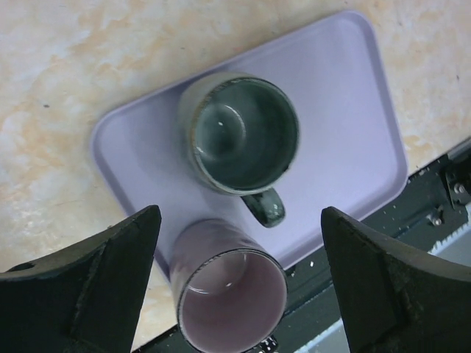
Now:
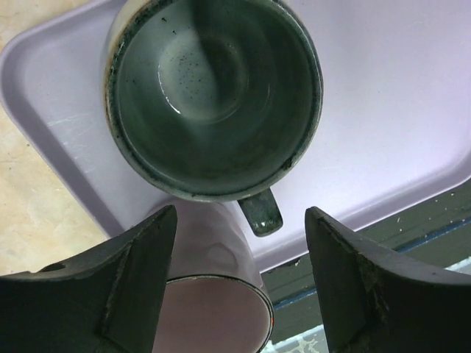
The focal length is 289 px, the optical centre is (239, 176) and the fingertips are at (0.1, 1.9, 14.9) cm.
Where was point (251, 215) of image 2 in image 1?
[264, 205]
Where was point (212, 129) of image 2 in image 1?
[226, 167]
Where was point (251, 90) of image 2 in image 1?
[249, 139]
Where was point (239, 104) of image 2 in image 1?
[242, 150]
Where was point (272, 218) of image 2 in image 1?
[279, 208]
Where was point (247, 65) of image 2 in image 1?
[245, 124]
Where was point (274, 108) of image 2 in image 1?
[267, 146]
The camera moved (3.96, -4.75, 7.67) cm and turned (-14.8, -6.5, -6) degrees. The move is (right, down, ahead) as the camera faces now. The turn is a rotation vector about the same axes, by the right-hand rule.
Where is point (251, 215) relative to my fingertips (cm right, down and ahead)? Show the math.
Same point in image 1: (264, 205)
Lens distortion: small
With the camera's turn undone = (264, 205) rotated by (14.8, 6.5, 6) degrees = (299, 134)
Disparity in y = 134 − 215 = -81 px
Pixels from centre = 134 − 176 = -42 px
Depth = (focal length × move down − pixels from centre × move ahead) / disparity = (289 × (-4.75) − (-42) × 7.67) / (-81) = (-1372.75 − (-322.14)) / (-81) = -1050.61 / (-81) = 13.0 cm
Right of the camera = (x − centre x) × depth / focal length = (251 − 239) × 13.0 / 289 = 0.5 cm
Down from the camera = (y − centre y) × depth / focal length = (215 − 176) × 13.0 / 289 = 1.8 cm
Offset = (right, down, depth) − fingertips = (0.5, 1.8, 13.0) − (0.1, 1.9, 14.9) = (0.4, -0.1, -1.9) cm
Is that point where the fingertips would close? maybe
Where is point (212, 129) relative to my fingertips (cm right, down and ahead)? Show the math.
Same point in image 1: (226, 167)
Lens distortion: small
With the camera's turn undone = (226, 167) rotated by (14.8, 6.5, 6) degrees = (264, 90)
Disparity in x = 264 − 212 = 52 px
Pixels from centre = 264 − 239 = 25 px
Depth = (focal length × move right − pixels from centre × move ahead) / disparity = (289 × 3.96 − 25 × 7.67) / 52 = (1144.44 − 191.75) / 52 = 952.69 / 52 = 18.3 cm
Right of the camera = (x − centre x) × depth / focal length = (212 − 239) × 18.3 / 289 = -1.7 cm
Down from the camera = (y − centre y) × depth / focal length = (129 − 176) × 18.3 / 289 = -3.0 cm
Offset = (right, down, depth) − fingertips = (-1.7, -3.0, 18.3) − (0.1, 1.9, 14.9) = (-1.8, -4.9, 3.4) cm
Is that point where the fingertips would close? no
